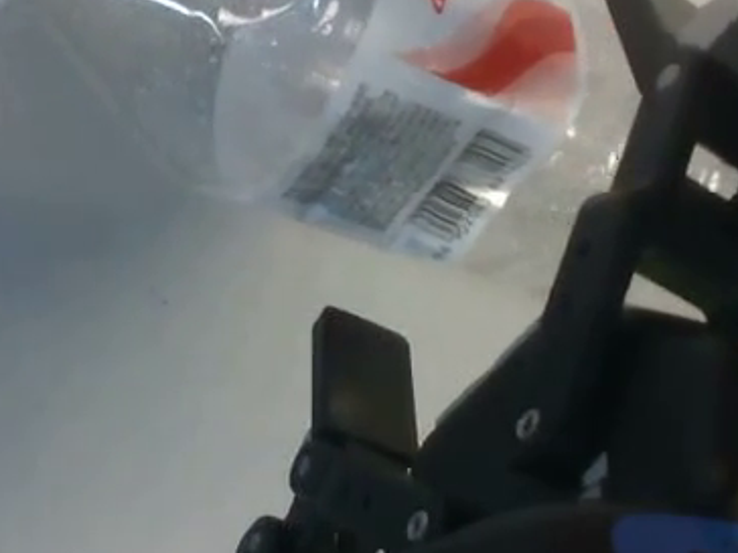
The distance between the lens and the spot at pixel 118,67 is 8.9 inches.
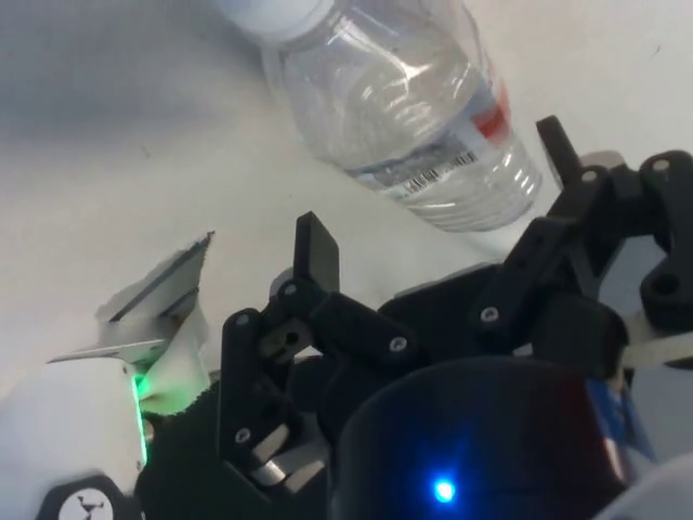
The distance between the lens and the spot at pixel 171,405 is 23.0 inches.
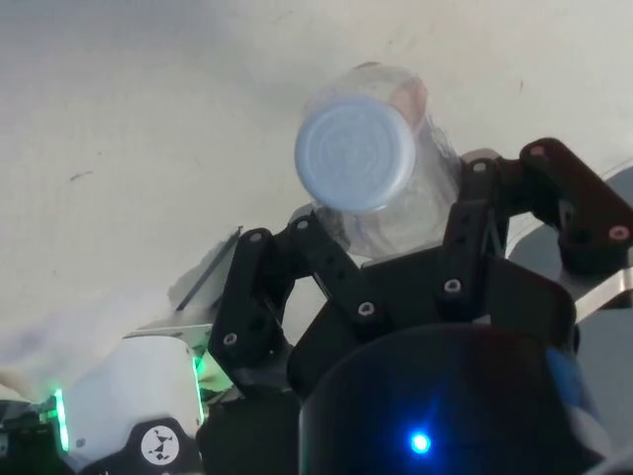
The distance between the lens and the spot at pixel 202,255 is 21.6 inches.
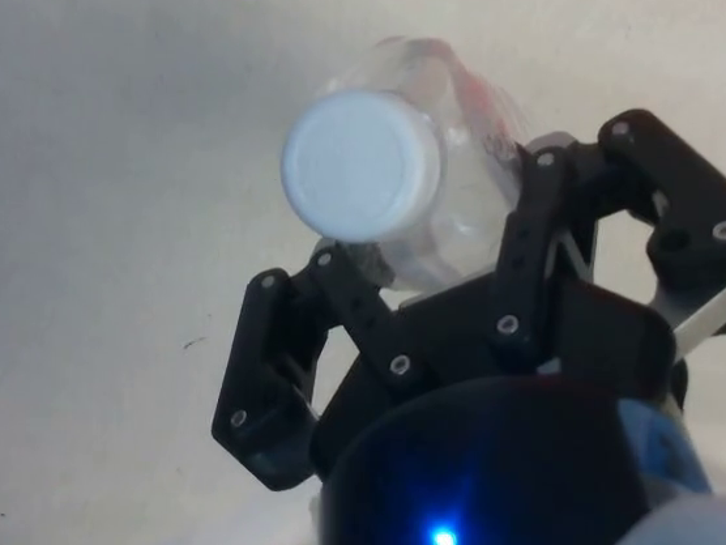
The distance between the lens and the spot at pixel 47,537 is 23.5 inches.
